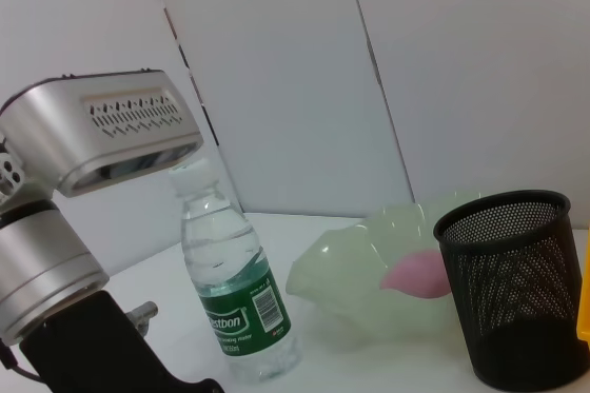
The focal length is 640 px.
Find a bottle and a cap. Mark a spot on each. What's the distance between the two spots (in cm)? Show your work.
Bottle: at (225, 259), depth ≈ 47.6 cm
Cap: at (193, 177), depth ≈ 46.3 cm
Offset across the image ≈ 6.4 cm
Depth offset = 47.6 - 46.3 = 1.3 cm
Total distance = √(offset across the image² + depth offset²) = √(6.4² + 1.3²) = 6.5 cm
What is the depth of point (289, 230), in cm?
88.2
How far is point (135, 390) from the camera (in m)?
0.296
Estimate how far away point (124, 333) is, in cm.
30.7
